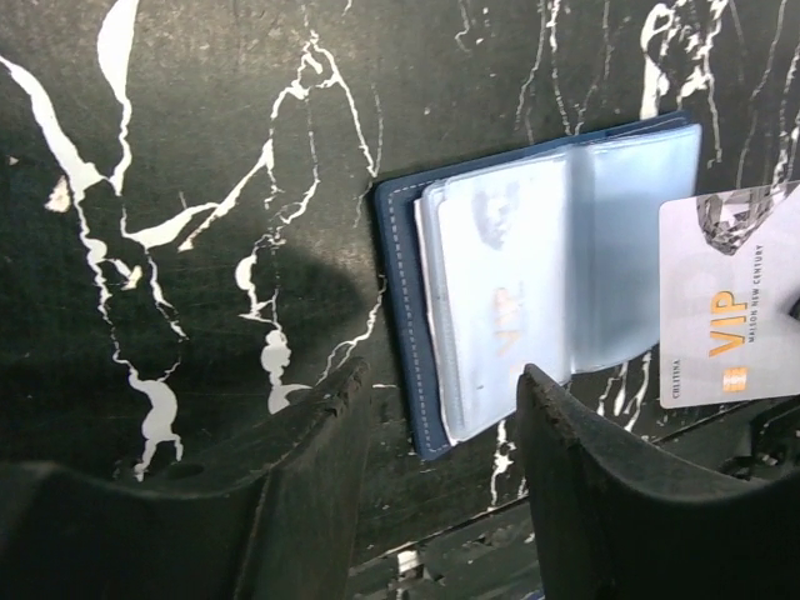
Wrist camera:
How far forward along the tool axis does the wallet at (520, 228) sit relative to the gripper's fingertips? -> 0.058 meters.
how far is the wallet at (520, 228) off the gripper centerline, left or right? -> Right 0.027 meters.
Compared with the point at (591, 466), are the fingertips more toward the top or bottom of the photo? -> Top.
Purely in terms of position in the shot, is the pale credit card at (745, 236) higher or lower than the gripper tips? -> Higher.
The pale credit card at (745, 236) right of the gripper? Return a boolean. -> True
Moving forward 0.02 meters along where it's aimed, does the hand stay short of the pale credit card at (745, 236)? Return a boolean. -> True
